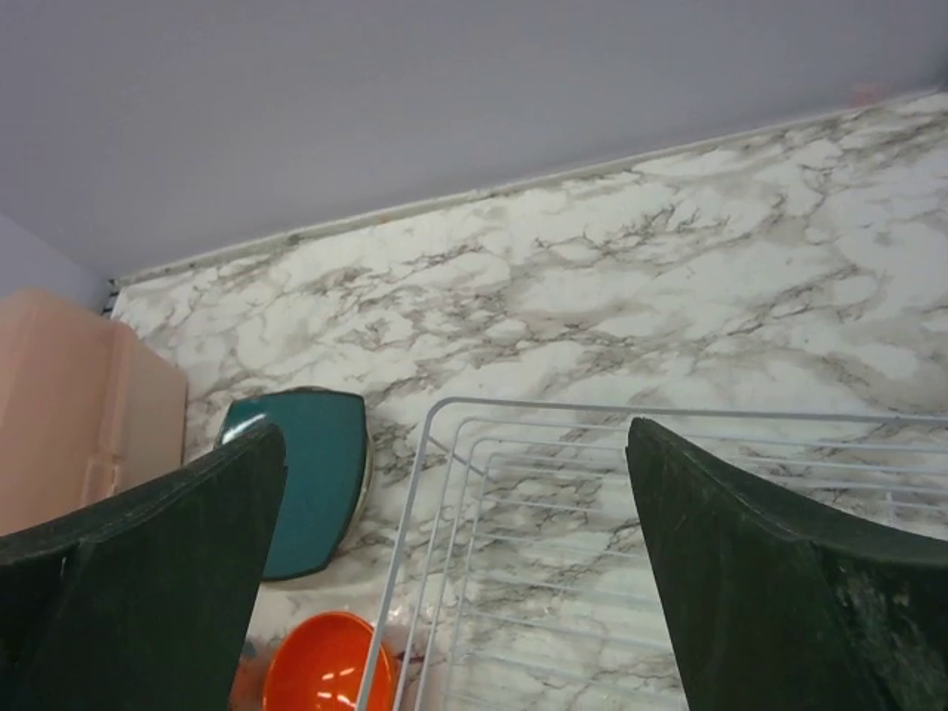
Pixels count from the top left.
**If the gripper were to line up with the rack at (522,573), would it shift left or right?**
right

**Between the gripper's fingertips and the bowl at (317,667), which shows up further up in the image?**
the gripper's fingertips

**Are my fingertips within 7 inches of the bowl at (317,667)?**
no

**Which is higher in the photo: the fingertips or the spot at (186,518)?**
the fingertips

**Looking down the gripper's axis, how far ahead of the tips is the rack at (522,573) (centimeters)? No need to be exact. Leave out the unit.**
9

